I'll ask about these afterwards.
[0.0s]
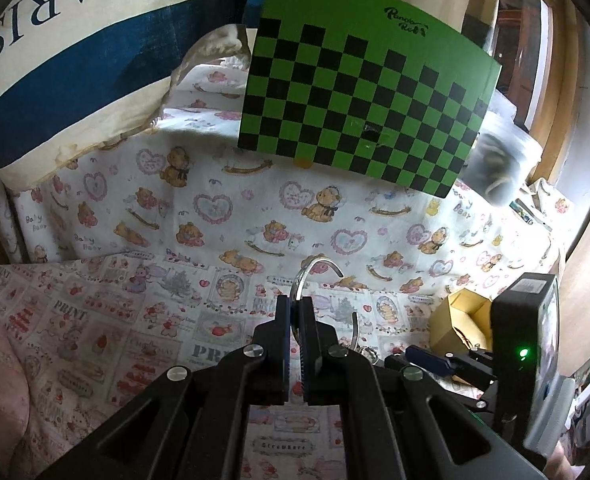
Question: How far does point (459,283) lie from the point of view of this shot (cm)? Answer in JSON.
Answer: {"estimate_cm": 28.0}

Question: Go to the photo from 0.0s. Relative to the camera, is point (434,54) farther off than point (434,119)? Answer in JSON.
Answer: {"estimate": false}

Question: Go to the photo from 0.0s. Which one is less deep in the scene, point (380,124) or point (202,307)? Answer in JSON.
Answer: {"estimate": "point (380,124)"}

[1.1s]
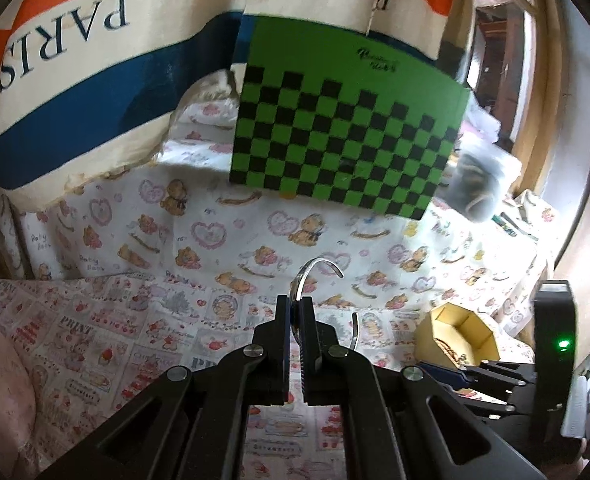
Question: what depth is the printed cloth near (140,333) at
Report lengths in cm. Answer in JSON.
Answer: {"estimate_cm": 19.3}

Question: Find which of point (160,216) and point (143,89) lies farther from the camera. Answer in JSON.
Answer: {"estimate": "point (160,216)"}

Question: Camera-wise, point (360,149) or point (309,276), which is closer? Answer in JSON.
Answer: {"estimate": "point (360,149)"}

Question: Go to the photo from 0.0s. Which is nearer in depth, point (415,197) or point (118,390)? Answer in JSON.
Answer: {"estimate": "point (118,390)"}

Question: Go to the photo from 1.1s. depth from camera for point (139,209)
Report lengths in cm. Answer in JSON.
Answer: {"estimate_cm": 21.0}

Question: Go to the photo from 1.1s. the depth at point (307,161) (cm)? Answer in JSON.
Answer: {"estimate_cm": 17.3}

